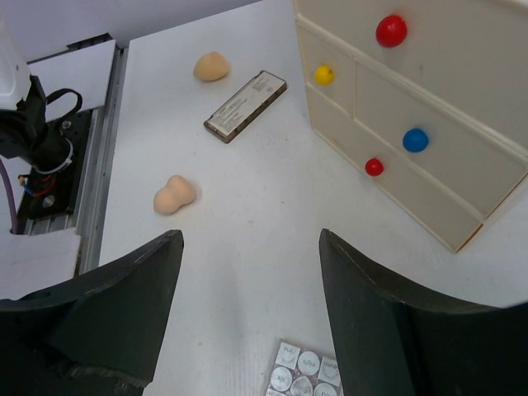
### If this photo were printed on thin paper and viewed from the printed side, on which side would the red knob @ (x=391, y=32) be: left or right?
right

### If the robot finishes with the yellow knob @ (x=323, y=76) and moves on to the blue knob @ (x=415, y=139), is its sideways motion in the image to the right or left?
right

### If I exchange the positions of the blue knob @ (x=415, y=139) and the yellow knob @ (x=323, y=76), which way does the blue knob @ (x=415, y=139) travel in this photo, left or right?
left

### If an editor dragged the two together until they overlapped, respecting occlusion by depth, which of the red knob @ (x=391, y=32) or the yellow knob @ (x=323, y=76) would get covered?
the yellow knob

